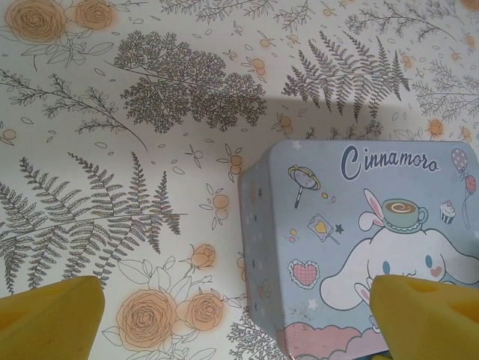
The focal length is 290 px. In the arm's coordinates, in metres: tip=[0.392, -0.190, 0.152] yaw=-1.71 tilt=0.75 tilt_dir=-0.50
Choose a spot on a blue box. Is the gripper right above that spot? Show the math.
Blue box: pixel (338, 214)
Going straight down, the gripper lands at: (191, 267)
Gap right in the picture ≈ 0.077 m
Gap up in the picture ≈ 0.033 m
Picture right, in the arm's axes = (cos(yaw), sin(yaw)) = (cos(-1.71), sin(-1.71)) = (-0.139, -0.990)
Picture up, in the arm's axes = (-sin(yaw), cos(yaw)) = (0.990, -0.139)
Move = gap right × picture right + gap up × picture up = 0.077 × (-0.139, -0.990) + 0.033 × (0.990, -0.139) = (0.022, -0.081) m
Goal = tip + move = (0.392, -0.190) + (0.022, -0.081) = (0.414, -0.271) m
Length of the move = √(0.022² + (-0.081)²) = 0.084 m
Lined up (within 0.02 m)? 0.084 ≥ 0.02, so no
